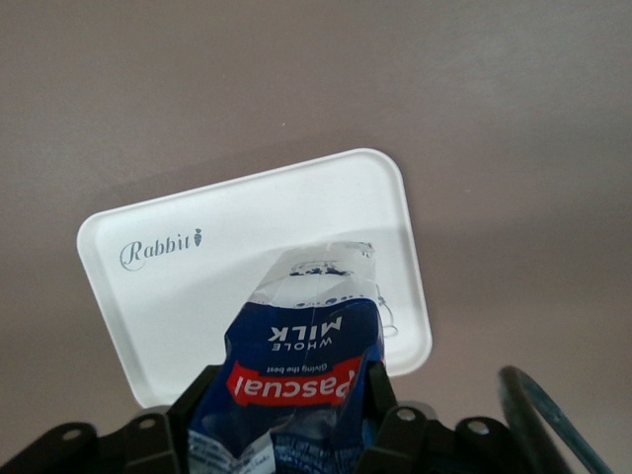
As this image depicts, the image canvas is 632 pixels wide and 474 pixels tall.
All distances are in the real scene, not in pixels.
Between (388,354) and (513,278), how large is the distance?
0.14m

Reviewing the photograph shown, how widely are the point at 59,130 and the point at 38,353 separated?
0.23m

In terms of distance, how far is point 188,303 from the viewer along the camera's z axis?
369 mm

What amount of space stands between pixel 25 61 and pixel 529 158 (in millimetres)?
448

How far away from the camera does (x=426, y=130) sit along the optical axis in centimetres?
32.9

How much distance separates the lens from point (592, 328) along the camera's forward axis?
1.197ft

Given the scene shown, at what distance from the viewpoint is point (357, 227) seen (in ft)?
1.13

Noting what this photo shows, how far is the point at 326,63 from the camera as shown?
1.051 feet

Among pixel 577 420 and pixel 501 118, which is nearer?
pixel 501 118

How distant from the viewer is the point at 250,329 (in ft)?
0.56

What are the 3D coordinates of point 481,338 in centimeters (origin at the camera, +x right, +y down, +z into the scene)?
(15.9, 9.8, 37.2)

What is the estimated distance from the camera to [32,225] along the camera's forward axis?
0.36 m

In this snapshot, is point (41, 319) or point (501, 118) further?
point (41, 319)

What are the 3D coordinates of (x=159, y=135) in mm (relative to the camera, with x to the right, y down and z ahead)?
(-142, -92, 340)

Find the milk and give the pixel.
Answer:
[295, 379]

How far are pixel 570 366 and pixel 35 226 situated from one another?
0.54 meters

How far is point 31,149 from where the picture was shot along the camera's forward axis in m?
0.35

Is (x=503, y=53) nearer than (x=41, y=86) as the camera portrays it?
Yes
